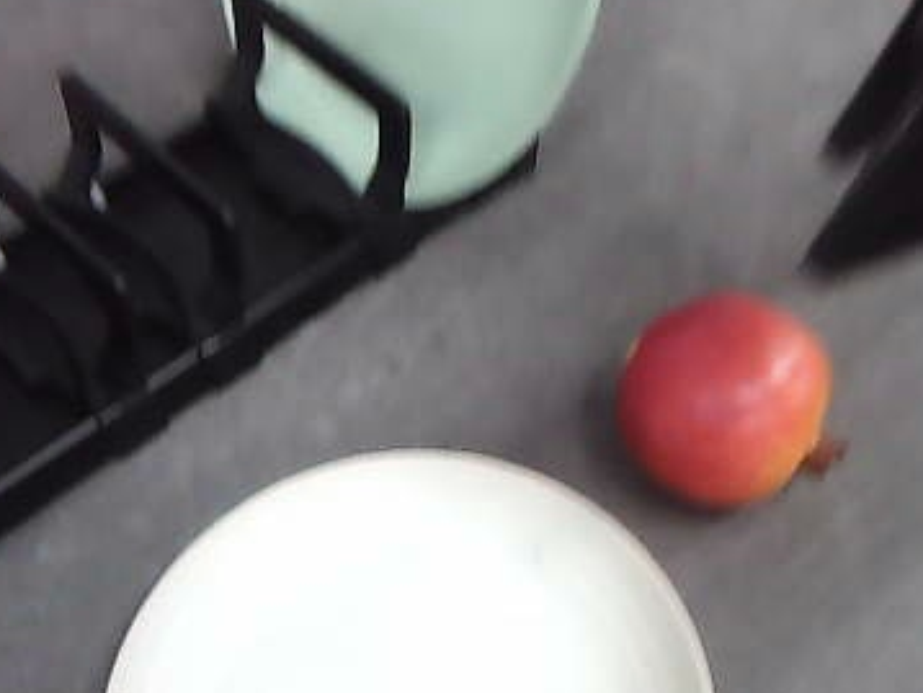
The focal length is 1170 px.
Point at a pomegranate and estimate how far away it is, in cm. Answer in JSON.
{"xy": [723, 395], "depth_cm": 42.9}
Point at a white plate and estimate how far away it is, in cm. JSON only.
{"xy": [413, 686], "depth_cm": 42.3}
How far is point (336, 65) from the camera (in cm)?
49.2
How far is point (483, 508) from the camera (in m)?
0.451
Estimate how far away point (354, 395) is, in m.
0.495
